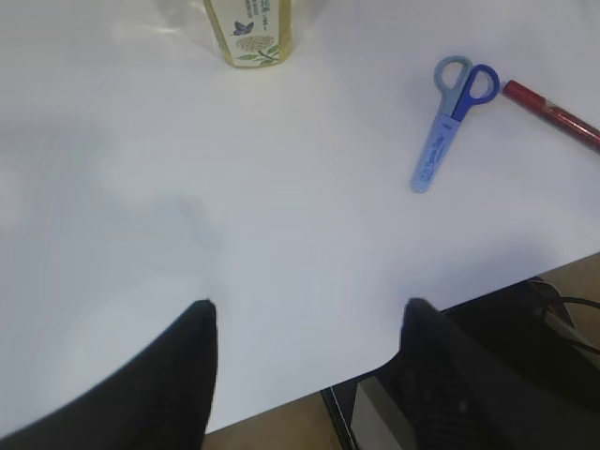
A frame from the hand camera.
The direct distance between the surface at (x=253, y=77) and the surface at (x=594, y=18) works out to 30.0cm.
From the viewpoint of this photo, the surface at (x=554, y=177) is 38.8cm away.
Checking the surface at (x=77, y=245) against the surface at (x=194, y=348), the farther from the camera turns out to be the surface at (x=77, y=245).
